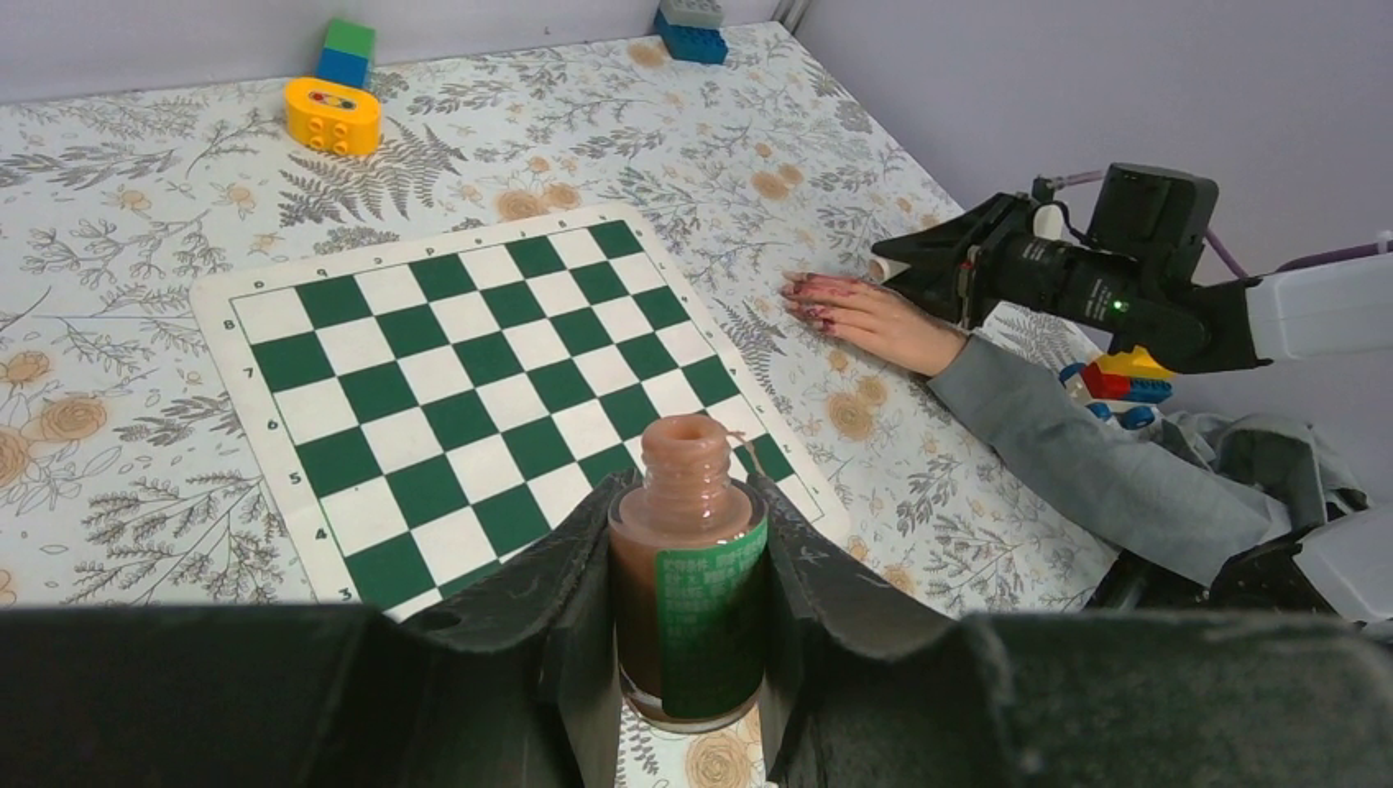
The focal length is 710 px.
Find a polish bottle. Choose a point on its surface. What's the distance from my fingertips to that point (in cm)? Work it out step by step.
Where the fingertips would meet: at (689, 490), depth ≈ 14.9 cm
Polish bottle: at (689, 526), depth ≈ 10.7 cm
Ahead = object depth - fingertip depth = 10.7 - 14.9 = -4.2 cm
Right of the fingertips ≈ 0.1 cm
Down from the fingertips ≈ 0.0 cm
Distance = √(ahead² + right² + down²) = √((-4.2)² + 0.1² + 0.0²) = 4.2 cm
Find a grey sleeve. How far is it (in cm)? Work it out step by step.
Location: (1168, 509)
Edge pixels: (1069, 518), (1119, 431)
Size in the image = √((1119 - 1069)² + (518 - 431)²) = 100 px
True size ≈ 8.4 cm
Distance = focal length · true size / size in the image = 710 · 8.4 / 100 = 59.6 cm
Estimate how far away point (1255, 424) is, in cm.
63.9
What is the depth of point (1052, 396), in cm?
59.6
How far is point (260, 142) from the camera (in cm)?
50.4
